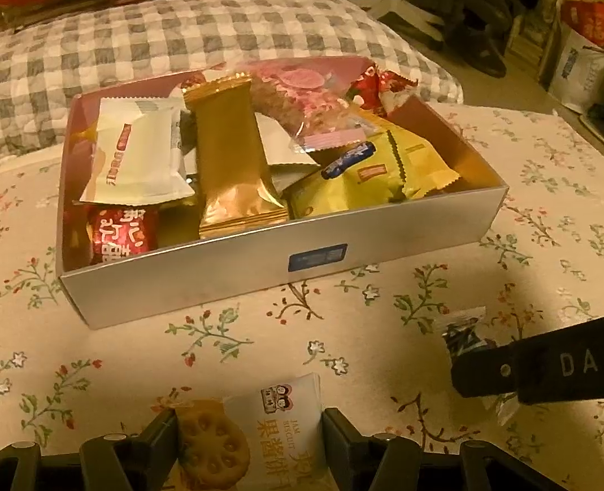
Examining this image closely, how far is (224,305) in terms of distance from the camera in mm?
217

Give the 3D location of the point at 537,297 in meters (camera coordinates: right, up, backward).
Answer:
(0.153, -0.027, -0.241)

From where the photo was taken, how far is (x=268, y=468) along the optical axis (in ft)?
0.42

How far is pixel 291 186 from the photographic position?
0.24 meters

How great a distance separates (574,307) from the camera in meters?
0.24

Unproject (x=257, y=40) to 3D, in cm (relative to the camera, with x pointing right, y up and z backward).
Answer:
(-3.4, 18.3, -34.2)

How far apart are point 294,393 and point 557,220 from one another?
0.905ft

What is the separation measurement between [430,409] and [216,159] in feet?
0.53

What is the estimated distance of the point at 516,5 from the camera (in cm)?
146.6

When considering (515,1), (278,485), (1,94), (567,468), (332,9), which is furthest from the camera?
(515,1)

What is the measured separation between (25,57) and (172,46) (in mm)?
131

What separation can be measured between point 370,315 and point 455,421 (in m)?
0.07

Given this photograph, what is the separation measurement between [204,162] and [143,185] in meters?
0.03

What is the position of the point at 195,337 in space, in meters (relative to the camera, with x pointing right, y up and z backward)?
(-0.053, -0.045, -0.202)

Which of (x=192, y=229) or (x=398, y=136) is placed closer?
(x=192, y=229)

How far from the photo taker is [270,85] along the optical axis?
0.830ft

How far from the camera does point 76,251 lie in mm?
190

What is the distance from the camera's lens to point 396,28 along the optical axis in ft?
5.35

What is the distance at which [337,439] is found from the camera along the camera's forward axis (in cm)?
11.7

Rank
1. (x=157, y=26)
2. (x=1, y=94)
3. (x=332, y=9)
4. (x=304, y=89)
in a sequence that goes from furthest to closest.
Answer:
1. (x=332, y=9)
2. (x=157, y=26)
3. (x=1, y=94)
4. (x=304, y=89)

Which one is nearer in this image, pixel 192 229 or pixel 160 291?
pixel 160 291

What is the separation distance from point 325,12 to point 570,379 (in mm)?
392
